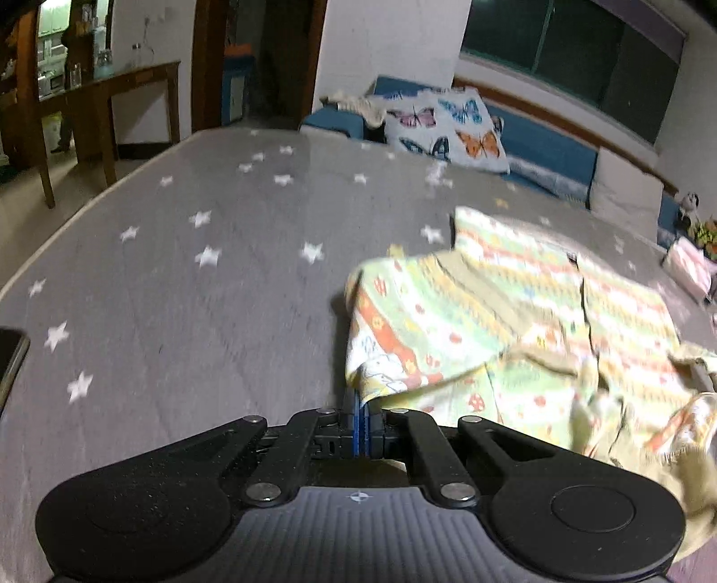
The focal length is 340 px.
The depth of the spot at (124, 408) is 162 millimeters.
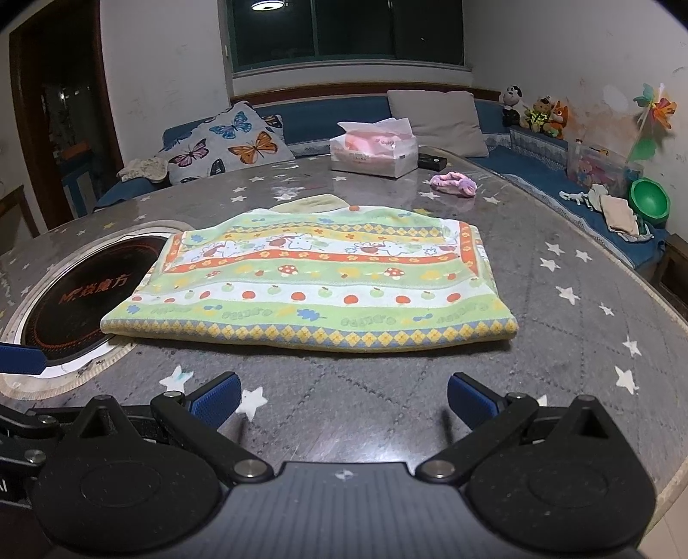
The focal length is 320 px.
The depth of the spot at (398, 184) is 443 millimeters.
